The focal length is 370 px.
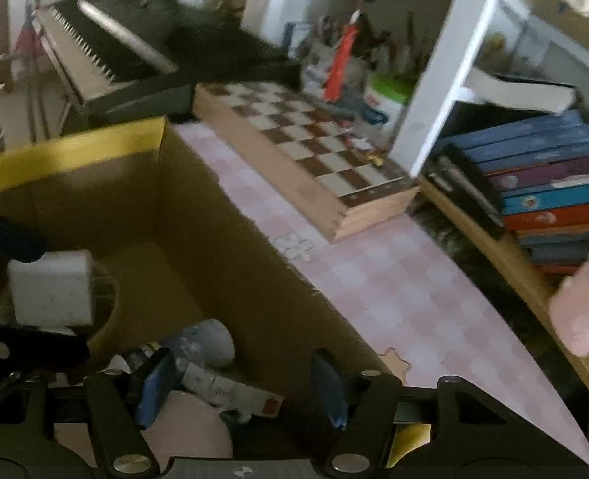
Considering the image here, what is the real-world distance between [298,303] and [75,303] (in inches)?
5.18

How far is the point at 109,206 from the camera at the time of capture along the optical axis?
0.804ft

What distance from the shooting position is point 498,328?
1.211ft

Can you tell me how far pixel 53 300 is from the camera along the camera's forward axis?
182 mm

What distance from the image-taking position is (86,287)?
0.622ft

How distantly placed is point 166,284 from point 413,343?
0.22 m

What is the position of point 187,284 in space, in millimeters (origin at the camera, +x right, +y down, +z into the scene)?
(-81, 34, 273)

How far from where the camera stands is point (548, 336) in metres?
0.40

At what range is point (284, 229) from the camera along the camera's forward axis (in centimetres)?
36.8

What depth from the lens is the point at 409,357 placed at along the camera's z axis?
0.30 meters

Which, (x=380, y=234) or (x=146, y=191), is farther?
(x=380, y=234)

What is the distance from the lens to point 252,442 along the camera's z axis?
8.15 inches

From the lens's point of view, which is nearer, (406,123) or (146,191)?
(146,191)

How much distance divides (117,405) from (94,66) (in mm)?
639

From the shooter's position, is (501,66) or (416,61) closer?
(501,66)

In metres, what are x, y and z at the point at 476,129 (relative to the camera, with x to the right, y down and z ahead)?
(0.253, -0.152, 0.450)

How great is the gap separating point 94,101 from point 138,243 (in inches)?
11.20

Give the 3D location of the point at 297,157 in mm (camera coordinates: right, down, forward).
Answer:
(4, -86, 385)

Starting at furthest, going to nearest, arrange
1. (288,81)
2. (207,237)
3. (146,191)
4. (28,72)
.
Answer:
(28,72) → (288,81) → (146,191) → (207,237)

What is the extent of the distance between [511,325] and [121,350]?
44.2cm

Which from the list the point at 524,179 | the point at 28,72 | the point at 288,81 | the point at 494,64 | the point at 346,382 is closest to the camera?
the point at 346,382

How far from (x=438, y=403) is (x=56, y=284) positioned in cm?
20.0

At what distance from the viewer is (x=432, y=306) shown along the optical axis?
35.7 cm
